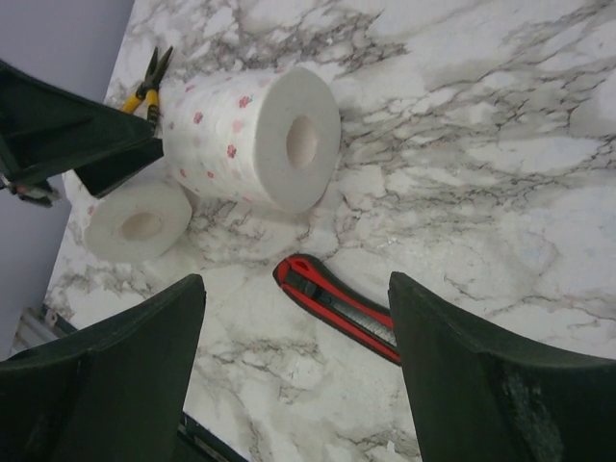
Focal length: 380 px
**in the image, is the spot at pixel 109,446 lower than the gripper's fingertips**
yes

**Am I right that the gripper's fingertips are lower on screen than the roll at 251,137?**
yes

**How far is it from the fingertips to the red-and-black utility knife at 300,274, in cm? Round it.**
17 cm

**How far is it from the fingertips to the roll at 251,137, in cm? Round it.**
14 cm

